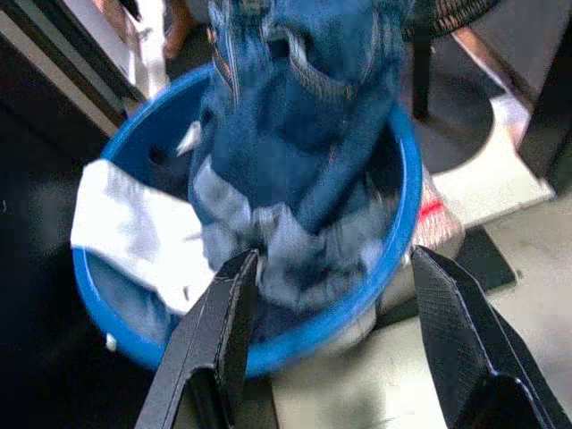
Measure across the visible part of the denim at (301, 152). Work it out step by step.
Real span ~ 15.5 cm
Edge pixels: (200, 144), (371, 158)
Span in the image = sqrt((371 - 200)**2 + (158 - 144)**2) = 172 px
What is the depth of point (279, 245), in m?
0.305
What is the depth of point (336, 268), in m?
0.313
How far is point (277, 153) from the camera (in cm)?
29.7
